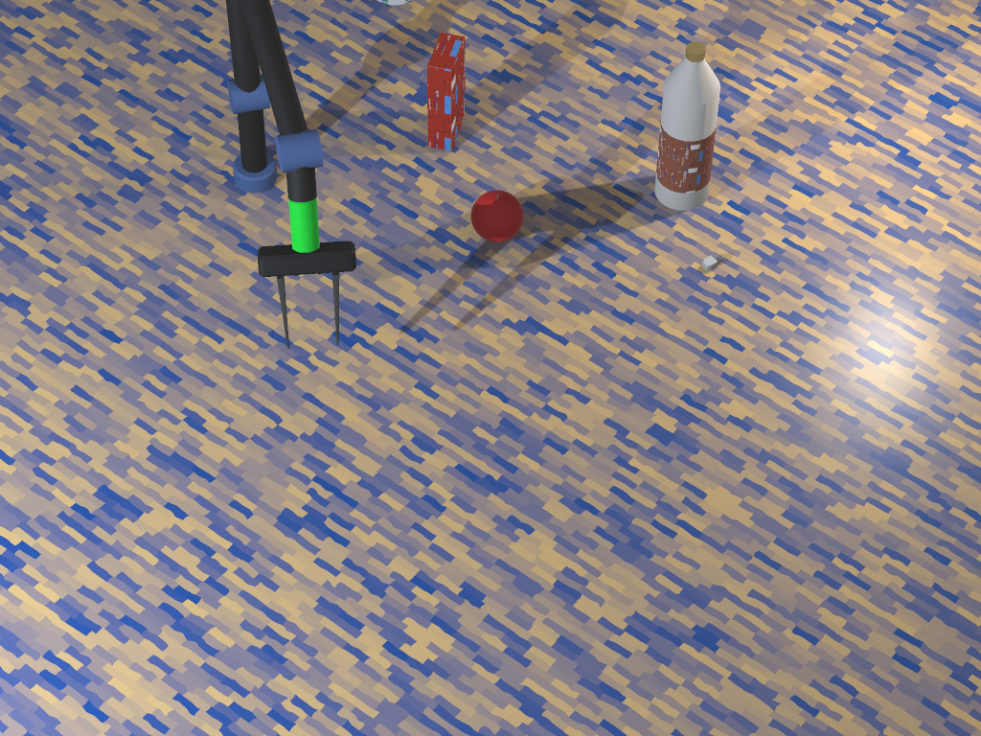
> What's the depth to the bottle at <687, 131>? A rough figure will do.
~4.0m
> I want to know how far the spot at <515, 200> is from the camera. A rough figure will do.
~4.0m
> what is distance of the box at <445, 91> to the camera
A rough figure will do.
~4.1m
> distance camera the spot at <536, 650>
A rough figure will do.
~3.5m
